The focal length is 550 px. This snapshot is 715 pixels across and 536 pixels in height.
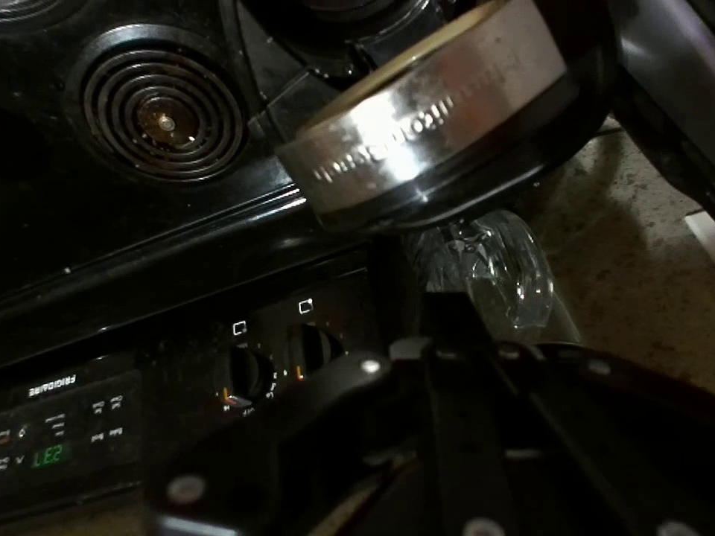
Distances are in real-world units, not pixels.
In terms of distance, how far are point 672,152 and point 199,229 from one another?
51.4 centimetres

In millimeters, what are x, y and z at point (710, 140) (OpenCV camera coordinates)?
(142, -52, 224)

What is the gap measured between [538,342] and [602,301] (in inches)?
8.58

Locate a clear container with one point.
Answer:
[512, 276]

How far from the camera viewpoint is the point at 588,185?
0.657m

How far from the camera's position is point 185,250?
0.665 metres

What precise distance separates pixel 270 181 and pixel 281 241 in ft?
0.236

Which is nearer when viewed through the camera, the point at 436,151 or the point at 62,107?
the point at 436,151

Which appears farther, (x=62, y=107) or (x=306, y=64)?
(x=62, y=107)

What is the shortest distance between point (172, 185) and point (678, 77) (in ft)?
1.665

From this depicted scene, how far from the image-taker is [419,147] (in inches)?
5.98

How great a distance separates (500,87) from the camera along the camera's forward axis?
0.486 ft

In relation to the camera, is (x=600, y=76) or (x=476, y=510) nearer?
(x=476, y=510)

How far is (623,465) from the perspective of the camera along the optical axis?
84mm

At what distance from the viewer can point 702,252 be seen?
1.843ft

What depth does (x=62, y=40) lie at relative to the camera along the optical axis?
47.5cm

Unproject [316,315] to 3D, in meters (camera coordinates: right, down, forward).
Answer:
(-0.039, 0.045, 0.516)

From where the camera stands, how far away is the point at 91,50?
0.484 metres
